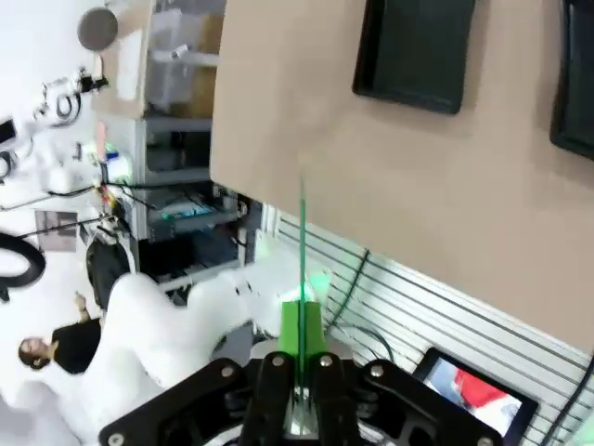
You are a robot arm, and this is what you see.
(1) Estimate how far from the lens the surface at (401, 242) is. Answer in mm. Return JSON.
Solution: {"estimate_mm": 412}
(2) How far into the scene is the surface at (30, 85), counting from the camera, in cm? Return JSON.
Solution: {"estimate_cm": 186.9}
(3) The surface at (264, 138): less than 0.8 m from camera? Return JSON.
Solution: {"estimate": true}
